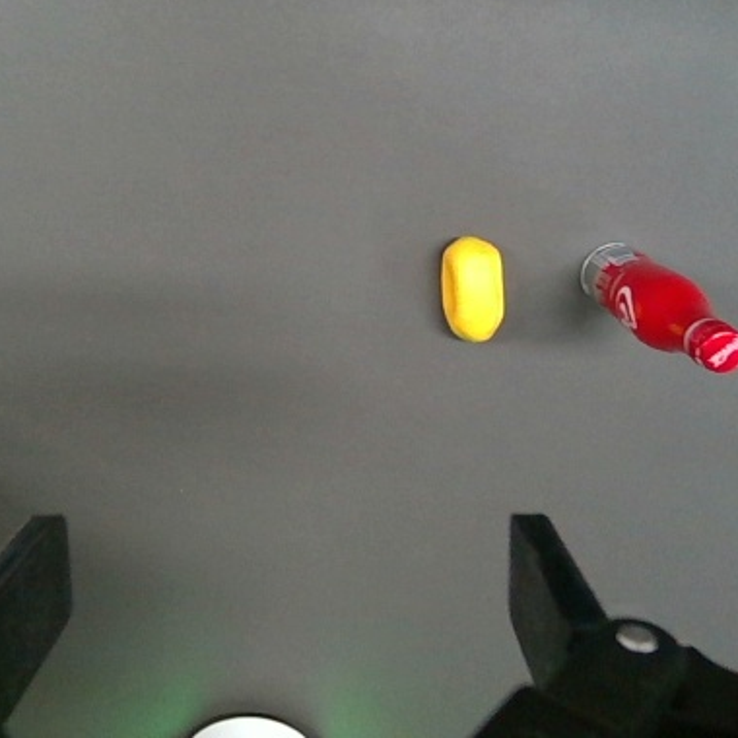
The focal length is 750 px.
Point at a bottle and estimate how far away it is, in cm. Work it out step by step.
Pixel: (657, 301)
Endpoints: (646, 342), (683, 278)
Apparent size = √((683 − 646)² + (342 − 278)²) = 74 px
True size ≈ 4.9 cm
Depth = focal length × true size ÷ apparent size = 750 × 4.9 ÷ 74 = 49.7 cm
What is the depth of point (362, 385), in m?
0.619
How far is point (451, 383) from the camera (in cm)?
61.9
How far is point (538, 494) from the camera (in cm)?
64.1
